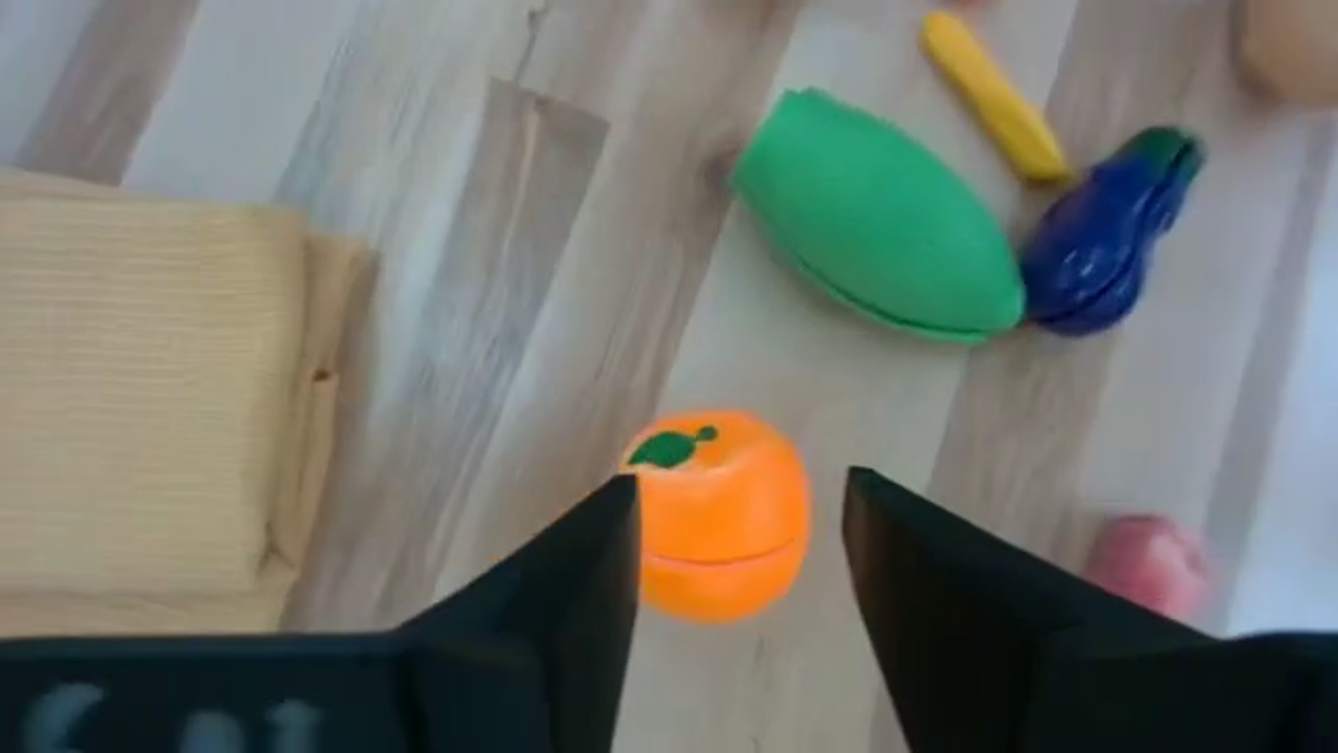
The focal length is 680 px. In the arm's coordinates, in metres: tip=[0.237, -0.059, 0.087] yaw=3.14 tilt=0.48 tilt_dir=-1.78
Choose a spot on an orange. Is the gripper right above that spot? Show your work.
Orange: pixel (718, 513)
Spot straight below the gripper: (696, 489)
Gap right in the image ≈ 0.005 m
Gap up in the image ≈ -0.006 m
Image right, in the arm's axes = (cos(yaw), sin(yaw)) = (cos(3.14), sin(3.14)) = (-1.000, 0.002)
Image up, in the arm's axes = (-sin(yaw), cos(yaw)) = (-0.002, -1.000)
Move = gap right × image right + gap up × image up = 0.005 × (-1.000, 0.002) + (-0.006) × (-0.002, -1.000) = (-0.005, 0.006) m
Goal = tip + move = (0.237, -0.059) + (-0.005, 0.006) = (0.232, -0.053) m
Distance to move = √((-0.005)² + 0.006²) = 0.008 m
Lined up (within 0.02 m)? 0.008 < 0.02, so yes
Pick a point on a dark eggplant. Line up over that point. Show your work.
Dark eggplant: pixel (1104, 203)
Spot straight below the gripper: (696, 489)
Gap right in the image ≈ 0.121 m
Gap up in the image ≈ 0.079 m
Image right, in the arm's axes = (cos(yaw), sin(yaw)) = (cos(3.14), sin(3.14)) = (-1.000, 0.002)
Image up, in the arm's axes = (-sin(yaw), cos(yaw)) = (-0.002, -1.000)
Move = gap right × image right + gap up × image up = 0.121 × (-1.000, 0.002) + 0.079 × (-0.002, -1.000) = (-0.121, -0.079) m
Goal = tip + move = (0.237, -0.059) + (-0.121, -0.079) = (0.116, -0.138) m
Distance to move = √((-0.121)² + (-0.079)²) = 0.145 m
Lined up before the move (within 0.02 m)? 0.145 ≥ 0.02, so no
